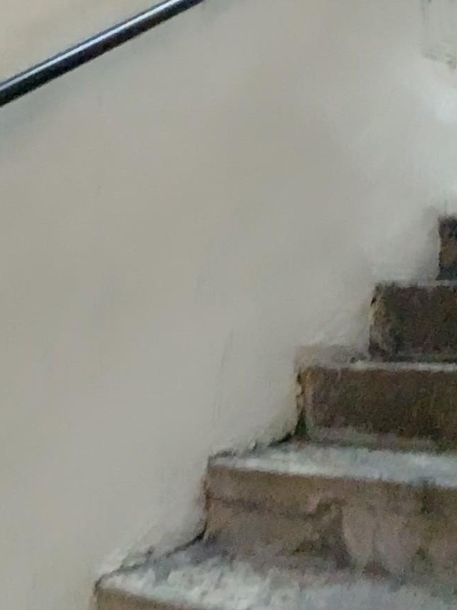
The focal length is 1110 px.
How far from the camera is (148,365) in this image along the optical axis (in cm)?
205

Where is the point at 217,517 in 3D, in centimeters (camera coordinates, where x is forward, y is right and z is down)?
(210, -2, 39)

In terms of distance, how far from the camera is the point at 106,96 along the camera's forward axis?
201cm

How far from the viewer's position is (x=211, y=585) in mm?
1763

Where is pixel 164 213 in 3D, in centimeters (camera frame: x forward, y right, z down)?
(211, -12, -17)

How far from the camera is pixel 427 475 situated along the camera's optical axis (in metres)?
1.90

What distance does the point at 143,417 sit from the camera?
6.68 feet

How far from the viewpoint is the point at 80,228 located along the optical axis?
1941 millimetres

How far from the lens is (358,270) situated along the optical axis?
2.59 m

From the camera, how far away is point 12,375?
1.80m

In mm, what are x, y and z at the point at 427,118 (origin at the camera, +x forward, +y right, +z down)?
(2895, 514, -484)

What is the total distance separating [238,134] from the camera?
90.1 inches
